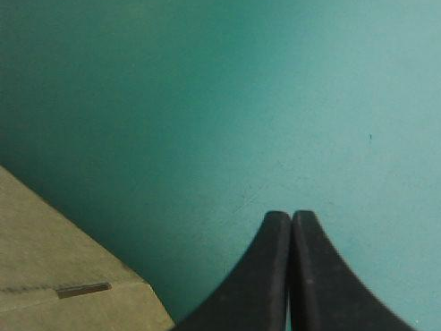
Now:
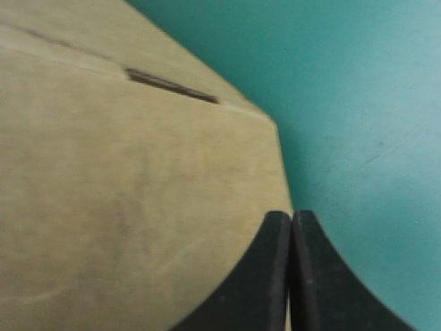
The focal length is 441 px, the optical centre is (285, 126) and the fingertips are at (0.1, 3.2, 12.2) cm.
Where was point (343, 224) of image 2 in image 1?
[217, 265]
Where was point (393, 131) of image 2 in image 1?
[251, 186]
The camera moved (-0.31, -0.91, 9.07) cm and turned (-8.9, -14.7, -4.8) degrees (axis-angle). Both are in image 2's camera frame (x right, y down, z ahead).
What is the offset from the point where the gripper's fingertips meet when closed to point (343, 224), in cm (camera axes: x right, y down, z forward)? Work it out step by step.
Same point in image 1: (217, 265)
Lens distortion: small, but the parallax is too slight for a reliable depth
Depth by eye ≈ 26.7 cm
Right of the camera = (x − centre x) × depth ÷ focal length = (343 − 285) × 26.7 ÷ 441 = 3.5 cm
Down from the camera = (y − centre y) × depth ÷ focal length = (224 − 126) × 26.7 ÷ 441 = 5.9 cm
Offset = (right, down, depth) − fingertips = (3.5, 5.9, 26.7) − (0.1, 3.2, 12.2) = (3.4, 2.7, 14.5) cm
Between the fingers? no
